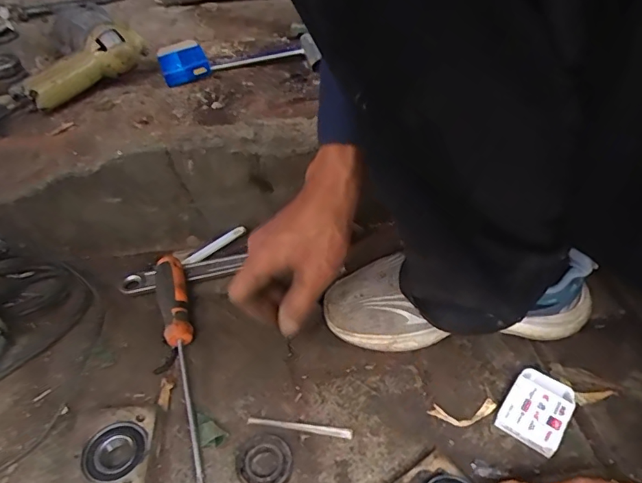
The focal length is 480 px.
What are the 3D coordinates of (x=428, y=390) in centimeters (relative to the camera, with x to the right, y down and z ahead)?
(10.3, 14.2, 46.0)

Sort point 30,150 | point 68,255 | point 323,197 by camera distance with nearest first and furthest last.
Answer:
point 323,197
point 30,150
point 68,255

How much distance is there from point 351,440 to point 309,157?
12.25 inches

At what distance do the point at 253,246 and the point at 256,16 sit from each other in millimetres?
494

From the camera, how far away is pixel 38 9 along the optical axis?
853mm

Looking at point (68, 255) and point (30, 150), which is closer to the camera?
point (30, 150)

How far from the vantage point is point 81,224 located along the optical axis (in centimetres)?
57.0

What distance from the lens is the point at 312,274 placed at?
0.40m

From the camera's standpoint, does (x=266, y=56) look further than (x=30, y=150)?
Yes

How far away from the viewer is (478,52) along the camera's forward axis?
190mm

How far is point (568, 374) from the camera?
1.527ft

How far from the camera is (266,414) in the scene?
44.0 centimetres

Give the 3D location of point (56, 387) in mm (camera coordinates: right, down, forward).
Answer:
(-259, 143, 471)

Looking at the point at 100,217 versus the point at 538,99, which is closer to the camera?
the point at 538,99

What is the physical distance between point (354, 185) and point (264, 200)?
214mm

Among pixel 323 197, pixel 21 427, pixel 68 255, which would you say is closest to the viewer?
pixel 323 197

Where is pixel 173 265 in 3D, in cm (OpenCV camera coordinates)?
(-16.3, 2.7, 53.3)

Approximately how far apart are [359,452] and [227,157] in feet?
1.08

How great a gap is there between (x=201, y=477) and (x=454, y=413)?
0.23 meters

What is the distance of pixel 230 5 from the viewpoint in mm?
774

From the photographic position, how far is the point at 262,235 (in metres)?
0.40

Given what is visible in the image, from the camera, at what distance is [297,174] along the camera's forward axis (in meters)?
0.57

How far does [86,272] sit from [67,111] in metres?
0.20
